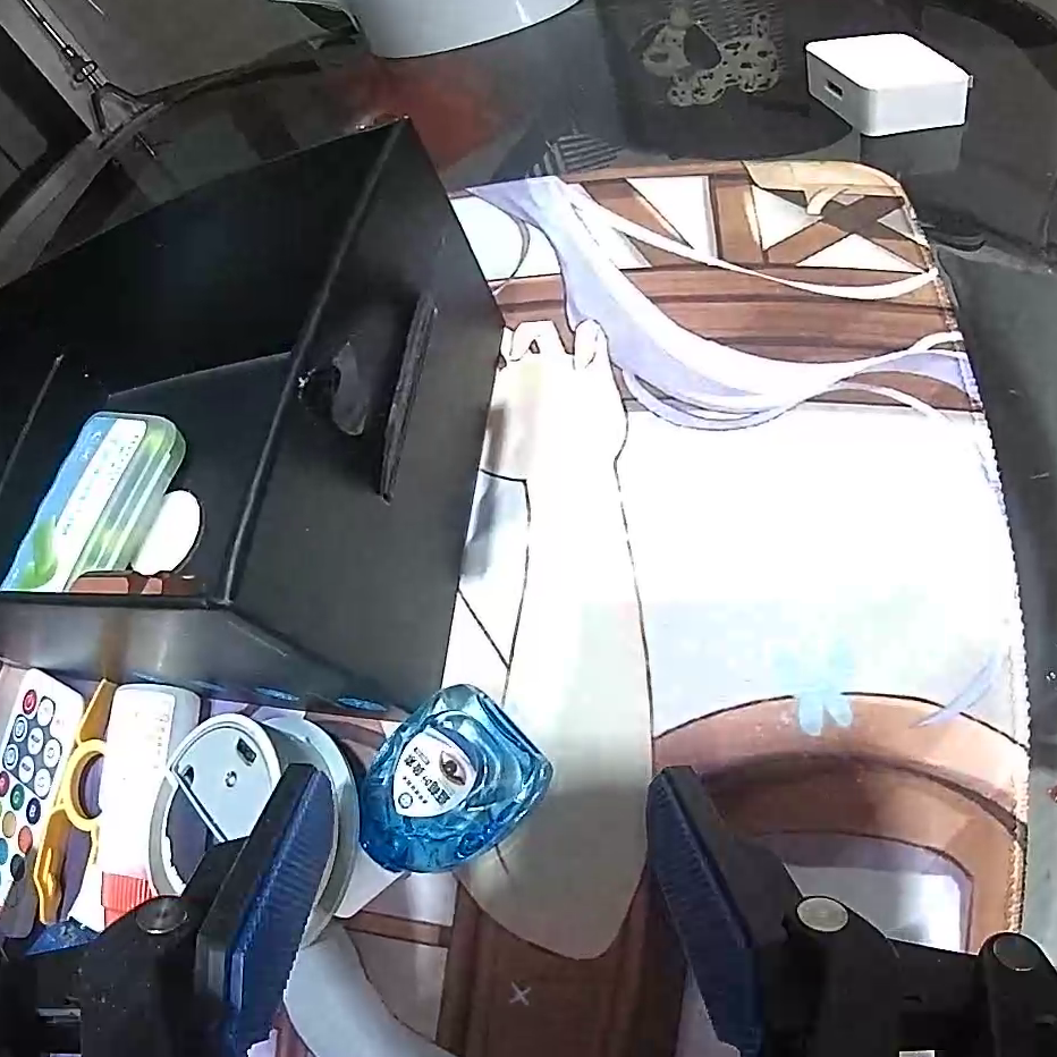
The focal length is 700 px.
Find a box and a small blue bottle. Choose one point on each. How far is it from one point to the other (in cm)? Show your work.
Box: at (886, 81), depth ≈ 16.2 cm
Small blue bottle: at (457, 777), depth ≈ 12.8 cm
Difference across the image ≈ 26.5 cm
Depth difference = 16.2 - 12.8 = 3.4 cm
Distance = √(difference across the image² + depth difference²) = √(26.5² + 3.4²) = 26.7 cm
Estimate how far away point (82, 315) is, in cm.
19.5
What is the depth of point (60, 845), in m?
0.171
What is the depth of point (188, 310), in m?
0.193
